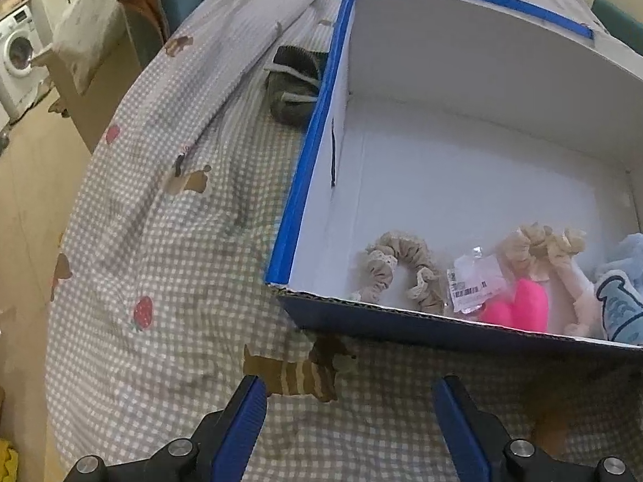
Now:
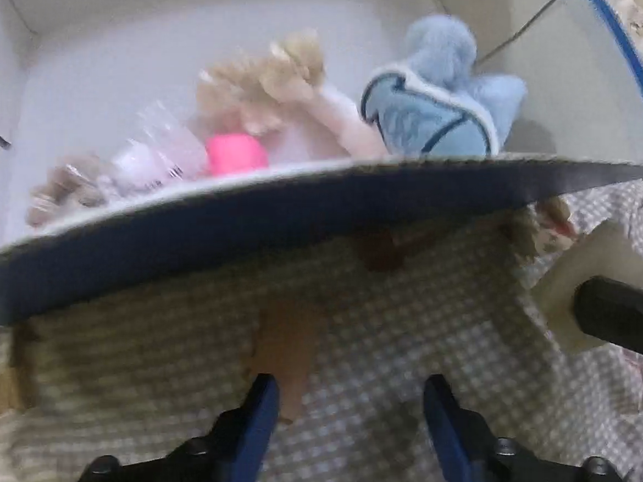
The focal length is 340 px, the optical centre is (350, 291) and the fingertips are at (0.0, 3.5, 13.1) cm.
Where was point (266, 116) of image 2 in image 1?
[542, 271]
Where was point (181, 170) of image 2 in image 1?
[486, 284]
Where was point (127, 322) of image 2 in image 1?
[431, 370]
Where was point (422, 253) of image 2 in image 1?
[598, 379]
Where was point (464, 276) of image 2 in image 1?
[610, 398]
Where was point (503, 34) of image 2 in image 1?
out of view
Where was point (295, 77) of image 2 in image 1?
[567, 255]
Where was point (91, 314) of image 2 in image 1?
[403, 354]
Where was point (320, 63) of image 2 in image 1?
[580, 250]
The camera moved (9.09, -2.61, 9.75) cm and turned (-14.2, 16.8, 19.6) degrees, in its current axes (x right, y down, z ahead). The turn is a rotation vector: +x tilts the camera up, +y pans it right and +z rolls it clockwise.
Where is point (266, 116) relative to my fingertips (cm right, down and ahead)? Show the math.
Same point in image 1: (542, 271)
Lens distortion: too large to triangulate
Estimated depth ≈ 13.8 cm
Right of the camera ≈ -3.9 cm
Down from the camera ≈ -8.1 cm
Offset = (right, down, depth) - fingertips = (-3.9, -8.1, 13.8) - (0.0, 3.5, 13.1) = (-3.9, -11.6, 0.7) cm
Between the fingers? no
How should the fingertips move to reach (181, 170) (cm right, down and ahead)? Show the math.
Same point in image 1: (486, 284)
Lens distortion: too large to triangulate
Estimated depth ≈ 14.2 cm
Right of the camera ≈ -8.2 cm
Down from the camera ≈ -5.9 cm
Offset = (right, down, depth) - fingertips = (-8.2, -5.9, 14.2) - (0.0, 3.5, 13.1) = (-8.2, -9.4, 1.1) cm
Between the fingers? no
